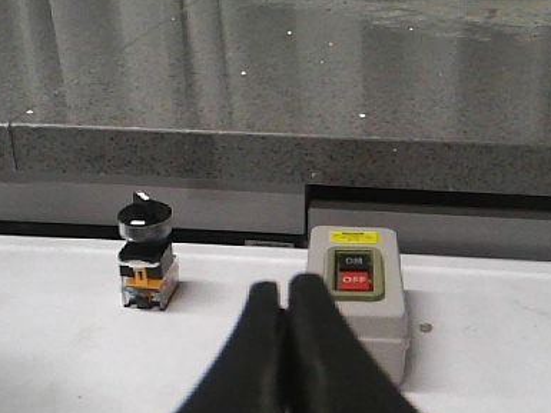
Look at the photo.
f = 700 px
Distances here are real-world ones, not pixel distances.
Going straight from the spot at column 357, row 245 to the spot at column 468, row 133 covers 13.2 centimetres.
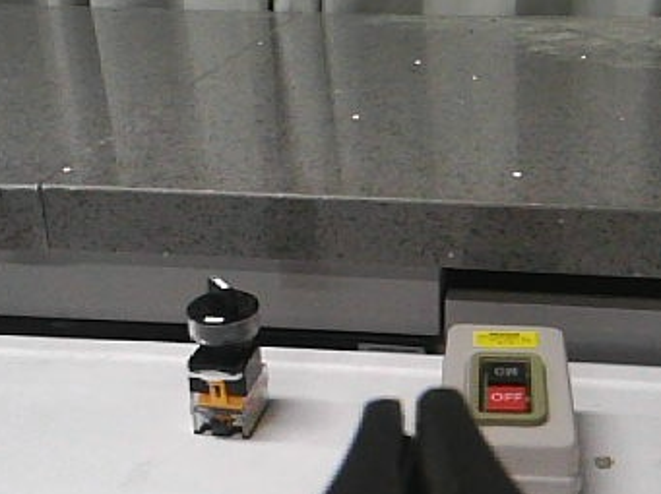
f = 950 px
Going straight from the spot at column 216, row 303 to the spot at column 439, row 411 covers 36.2 centimetres.
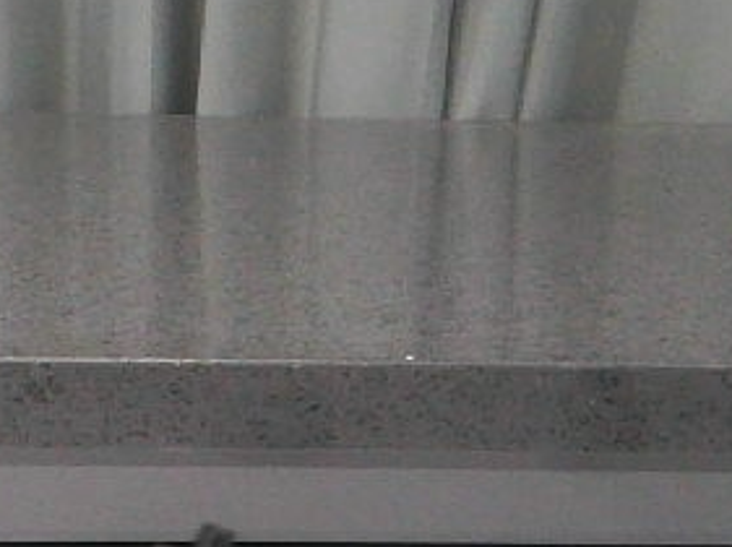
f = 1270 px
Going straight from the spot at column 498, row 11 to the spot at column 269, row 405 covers 66.4 centimetres.
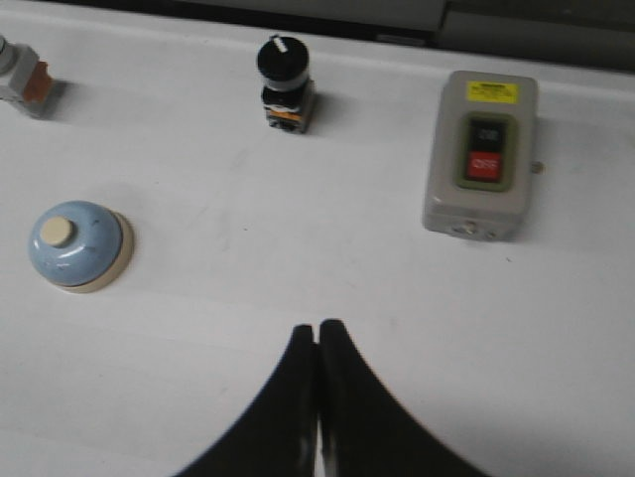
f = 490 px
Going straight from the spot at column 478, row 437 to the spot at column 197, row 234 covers 22.6 centimetres.
